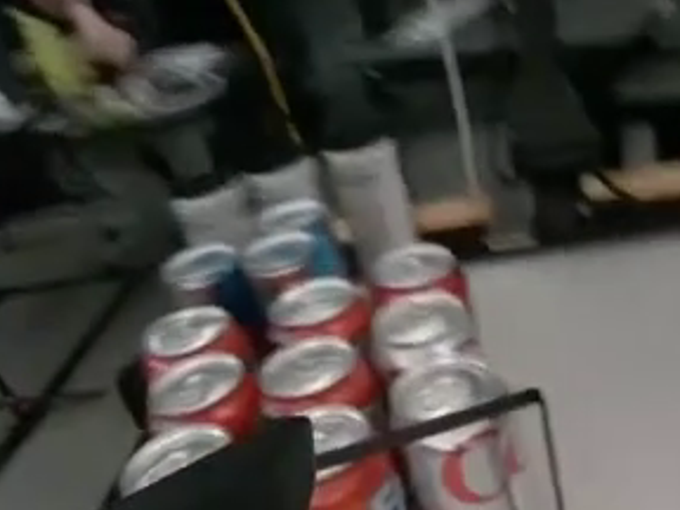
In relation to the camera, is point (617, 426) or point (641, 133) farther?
point (641, 133)

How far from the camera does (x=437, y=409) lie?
1.158 feet

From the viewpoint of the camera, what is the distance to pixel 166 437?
38.7 centimetres

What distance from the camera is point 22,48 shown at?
2.642 meters

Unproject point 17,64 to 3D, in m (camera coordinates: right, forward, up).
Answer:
(-0.964, 2.635, 0.575)

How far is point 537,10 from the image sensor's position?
2.350 ft

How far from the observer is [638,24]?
102.6 cm

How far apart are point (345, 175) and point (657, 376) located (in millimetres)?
298

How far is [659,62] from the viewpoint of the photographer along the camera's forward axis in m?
1.048

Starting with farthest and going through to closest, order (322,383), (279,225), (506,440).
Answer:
(279,225) → (322,383) → (506,440)

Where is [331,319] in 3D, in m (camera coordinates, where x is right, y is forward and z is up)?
(-0.003, 0.464, -0.039)

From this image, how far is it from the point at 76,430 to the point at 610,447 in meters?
2.111

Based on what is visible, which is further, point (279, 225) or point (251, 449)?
point (279, 225)

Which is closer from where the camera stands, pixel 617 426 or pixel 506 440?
pixel 506 440

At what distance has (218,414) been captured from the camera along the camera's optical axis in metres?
0.408

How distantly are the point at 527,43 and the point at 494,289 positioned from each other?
239mm

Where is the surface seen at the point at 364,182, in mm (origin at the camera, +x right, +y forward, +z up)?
(22, 630, 57)

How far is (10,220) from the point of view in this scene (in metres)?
3.526

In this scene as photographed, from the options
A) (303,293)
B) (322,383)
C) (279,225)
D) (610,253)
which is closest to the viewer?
(322,383)

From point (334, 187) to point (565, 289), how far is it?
249mm

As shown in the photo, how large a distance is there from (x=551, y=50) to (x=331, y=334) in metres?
0.415

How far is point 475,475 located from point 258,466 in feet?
0.963

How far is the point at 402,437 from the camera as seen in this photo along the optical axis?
1.085ft
